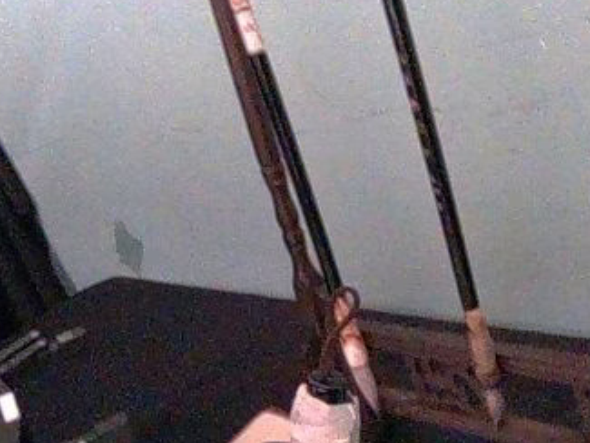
Of the spot at (147, 304) and the spot at (245, 226), is the latter farther from the camera? (Y/N)
=> N
Tell me the distance from the viewpoint to the spot at (42, 209). In cm, please.
=> 98.1 cm
So how much further back is the spot at (184, 307) than the spot at (333, 6), then (cm)?
=> 26.6 cm
Less than 40 cm between the lens and the spot at (278, 238)? (Y/N)
=> N
What's the depth of the spot at (394, 115) in this frame (cm)?
=> 52.4 cm
What's the length of the vector from the spot at (184, 307) to the spot at (42, 209) (cm)?
=> 32.4 cm
